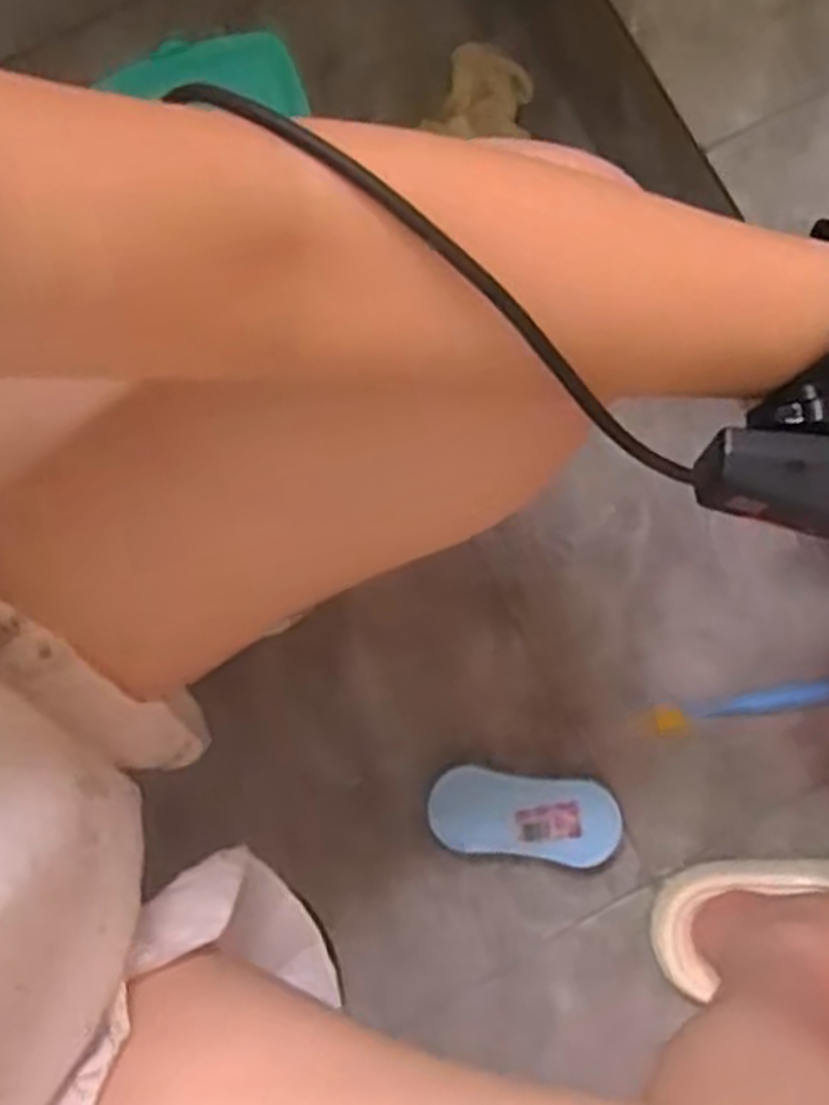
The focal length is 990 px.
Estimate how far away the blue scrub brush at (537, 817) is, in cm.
67.9
